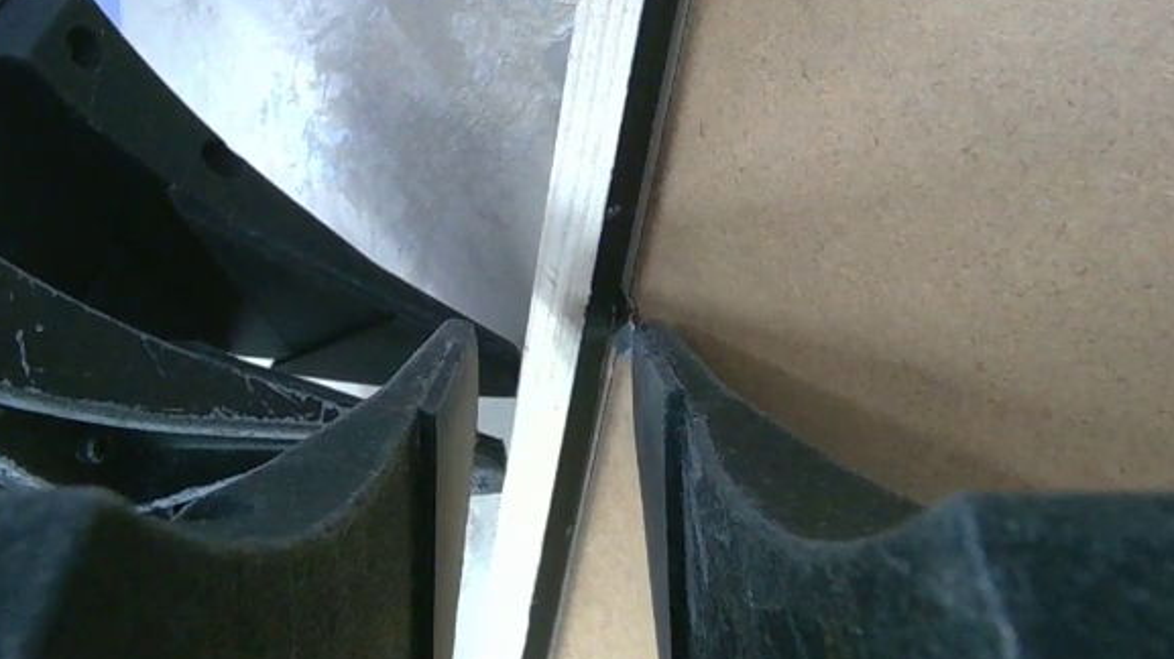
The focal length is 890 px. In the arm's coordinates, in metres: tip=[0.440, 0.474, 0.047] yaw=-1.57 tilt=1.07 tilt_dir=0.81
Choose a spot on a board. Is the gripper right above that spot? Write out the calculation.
Board: pixel (1069, 51)
Going straight down, the gripper lands at: (600, 325)
Error right in the image ≈ 0.068 m
Error up in the image ≈ 0.049 m
Image right, in the arm's axes = (cos(yaw), sin(yaw)) = (cos(-1.57), sin(-1.57)) = (0.001, -1.000)
Image up, in the arm's axes = (-sin(yaw), cos(yaw)) = (1.000, 0.001)
Move = error right · image right + error up · image up = 0.068 · (0.001, -1.000) + 0.049 · (1.000, 0.001) = (0.049, -0.068) m
New position = tip + move = (0.440, 0.474) + (0.049, -0.068) = (0.489, 0.406) m
Distance to move = √(0.049² + (-0.068)²) = 0.084 m
Lined up (within 0.02 m)? 0.084 ≥ 0.02, so no
